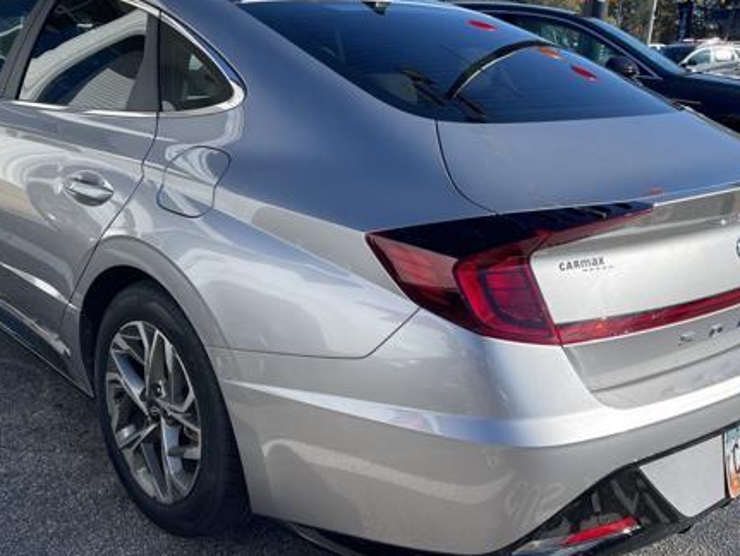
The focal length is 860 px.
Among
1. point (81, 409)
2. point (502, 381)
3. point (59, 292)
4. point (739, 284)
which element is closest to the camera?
point (502, 381)

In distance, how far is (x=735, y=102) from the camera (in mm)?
6663

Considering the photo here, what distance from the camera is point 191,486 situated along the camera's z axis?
229cm

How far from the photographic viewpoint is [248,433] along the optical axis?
205cm

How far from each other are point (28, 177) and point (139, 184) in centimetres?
67

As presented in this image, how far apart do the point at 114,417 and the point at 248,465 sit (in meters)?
0.69

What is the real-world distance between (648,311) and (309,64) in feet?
3.45

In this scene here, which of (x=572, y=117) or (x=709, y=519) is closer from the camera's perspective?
(x=572, y=117)

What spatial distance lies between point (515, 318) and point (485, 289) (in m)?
0.08

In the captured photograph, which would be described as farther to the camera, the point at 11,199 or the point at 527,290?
the point at 11,199

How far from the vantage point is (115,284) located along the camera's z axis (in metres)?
2.52

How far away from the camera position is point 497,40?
9.43 feet

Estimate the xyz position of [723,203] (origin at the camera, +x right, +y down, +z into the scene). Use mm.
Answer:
(793, -168, 1986)

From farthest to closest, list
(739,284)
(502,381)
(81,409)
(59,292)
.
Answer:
1. (81,409)
2. (59,292)
3. (739,284)
4. (502,381)

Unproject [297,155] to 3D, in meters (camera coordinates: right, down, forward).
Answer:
(-0.17, -0.29, 2.05)

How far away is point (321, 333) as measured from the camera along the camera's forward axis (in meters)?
1.86

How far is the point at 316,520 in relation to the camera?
1.98m

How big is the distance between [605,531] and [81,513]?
59.8 inches

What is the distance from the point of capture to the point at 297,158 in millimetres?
2046

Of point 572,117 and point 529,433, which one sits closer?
point 529,433

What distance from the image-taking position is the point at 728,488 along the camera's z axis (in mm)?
2071

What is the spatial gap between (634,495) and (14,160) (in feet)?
7.25

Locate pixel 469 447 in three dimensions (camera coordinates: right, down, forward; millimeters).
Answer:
(193, 330, 1705)
